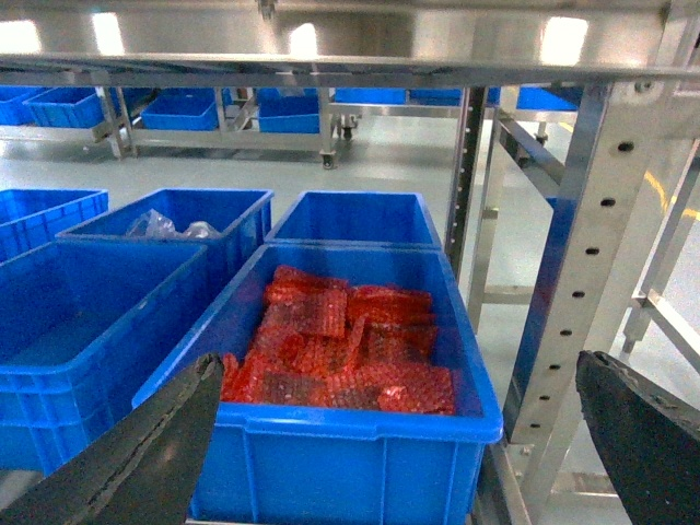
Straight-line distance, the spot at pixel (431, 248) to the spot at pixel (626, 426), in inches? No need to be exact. 30in
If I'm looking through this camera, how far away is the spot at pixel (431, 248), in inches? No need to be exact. 33in
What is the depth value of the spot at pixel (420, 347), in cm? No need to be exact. 74cm
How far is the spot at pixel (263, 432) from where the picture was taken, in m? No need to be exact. 0.39m
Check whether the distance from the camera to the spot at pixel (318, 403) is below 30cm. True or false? False
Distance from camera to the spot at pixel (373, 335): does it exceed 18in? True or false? True
